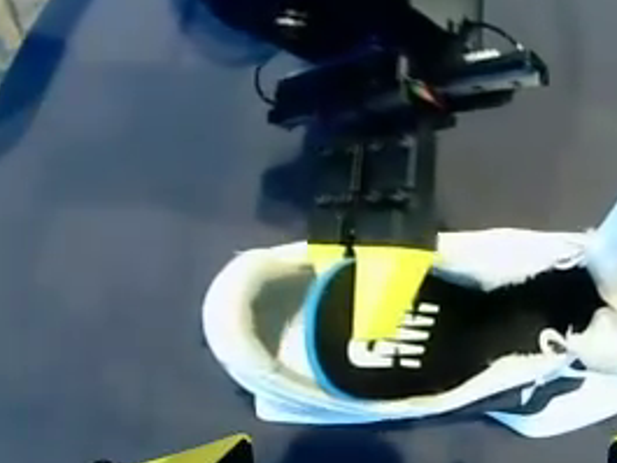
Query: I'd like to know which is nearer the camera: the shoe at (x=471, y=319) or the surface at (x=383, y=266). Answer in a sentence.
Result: Checking the shoe at (x=471, y=319) against the surface at (x=383, y=266), the one with less depth is the surface at (x=383, y=266).
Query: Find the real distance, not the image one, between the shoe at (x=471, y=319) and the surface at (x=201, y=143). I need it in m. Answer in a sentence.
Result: The straight-line distance between the shoe at (x=471, y=319) and the surface at (x=201, y=143) is 0.223 metres.
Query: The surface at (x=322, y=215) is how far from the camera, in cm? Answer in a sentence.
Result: The estimated depth of the surface at (x=322, y=215) from the camera is 20.0 centimetres.
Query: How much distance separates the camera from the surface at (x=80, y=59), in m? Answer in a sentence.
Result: The depth of the surface at (x=80, y=59) is 0.383 metres.
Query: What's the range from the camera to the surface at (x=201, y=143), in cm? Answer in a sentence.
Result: The camera is separated from the surface at (x=201, y=143) by 33.6 centimetres.
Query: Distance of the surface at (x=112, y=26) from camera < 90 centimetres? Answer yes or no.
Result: Yes
